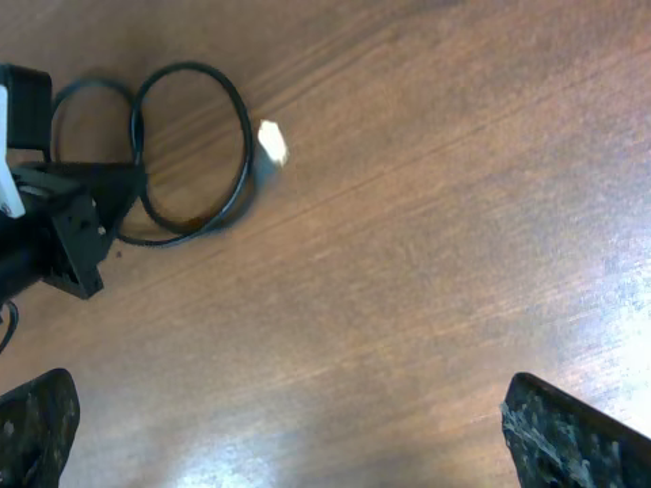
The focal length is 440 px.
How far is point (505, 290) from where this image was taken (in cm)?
27.7

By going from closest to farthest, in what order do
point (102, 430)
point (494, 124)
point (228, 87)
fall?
1. point (494, 124)
2. point (228, 87)
3. point (102, 430)

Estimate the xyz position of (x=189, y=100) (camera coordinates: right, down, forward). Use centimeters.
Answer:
(-10.1, -10.5, 31.7)

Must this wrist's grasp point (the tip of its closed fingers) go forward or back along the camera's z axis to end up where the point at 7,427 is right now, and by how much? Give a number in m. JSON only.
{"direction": "back", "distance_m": 0.026}

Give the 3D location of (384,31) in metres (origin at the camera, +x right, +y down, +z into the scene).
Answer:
(0.037, -0.133, 0.278)

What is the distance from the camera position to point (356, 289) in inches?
11.81

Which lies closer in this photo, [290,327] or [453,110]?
[453,110]

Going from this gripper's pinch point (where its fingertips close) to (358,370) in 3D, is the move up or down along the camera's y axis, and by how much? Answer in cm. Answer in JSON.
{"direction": "down", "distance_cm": 5.3}

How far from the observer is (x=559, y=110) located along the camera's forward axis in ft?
0.85

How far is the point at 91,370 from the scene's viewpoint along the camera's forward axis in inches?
14.39

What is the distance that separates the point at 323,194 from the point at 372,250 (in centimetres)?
5.0

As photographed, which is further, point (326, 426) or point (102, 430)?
point (102, 430)

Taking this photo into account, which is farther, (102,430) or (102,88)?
(102,430)

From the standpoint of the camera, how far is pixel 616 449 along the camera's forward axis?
2.65 inches

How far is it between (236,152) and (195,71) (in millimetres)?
68

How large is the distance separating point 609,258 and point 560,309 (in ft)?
0.13

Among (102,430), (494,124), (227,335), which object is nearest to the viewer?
(494,124)

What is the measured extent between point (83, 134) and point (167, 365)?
19.9 centimetres

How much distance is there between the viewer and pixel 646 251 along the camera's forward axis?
257 millimetres

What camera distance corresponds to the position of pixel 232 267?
321 millimetres

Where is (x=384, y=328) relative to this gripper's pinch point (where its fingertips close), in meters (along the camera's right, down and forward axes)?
(0.046, 0.022, 0.203)

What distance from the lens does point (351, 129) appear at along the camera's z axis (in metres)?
0.29

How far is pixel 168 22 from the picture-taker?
0.32 metres

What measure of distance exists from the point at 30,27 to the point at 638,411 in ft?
1.69

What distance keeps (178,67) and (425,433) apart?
0.31 meters

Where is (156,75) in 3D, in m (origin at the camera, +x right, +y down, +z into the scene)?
(-0.127, -0.127, 0.321)

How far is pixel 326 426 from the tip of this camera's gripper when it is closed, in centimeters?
24.1
